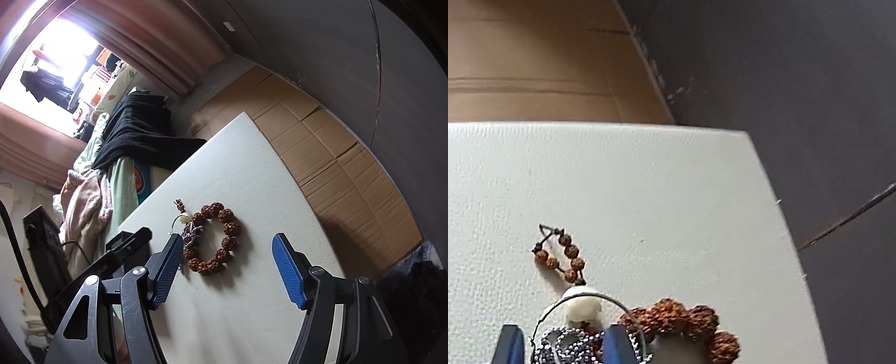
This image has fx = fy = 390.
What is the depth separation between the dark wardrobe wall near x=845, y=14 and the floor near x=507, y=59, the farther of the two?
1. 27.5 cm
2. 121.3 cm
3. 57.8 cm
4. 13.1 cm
1
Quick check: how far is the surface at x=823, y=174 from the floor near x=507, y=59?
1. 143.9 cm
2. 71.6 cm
2
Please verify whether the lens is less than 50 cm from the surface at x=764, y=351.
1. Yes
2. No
1
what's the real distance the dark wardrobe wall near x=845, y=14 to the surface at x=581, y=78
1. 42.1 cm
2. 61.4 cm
2
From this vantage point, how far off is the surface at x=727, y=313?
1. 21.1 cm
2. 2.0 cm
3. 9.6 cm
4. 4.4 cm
1
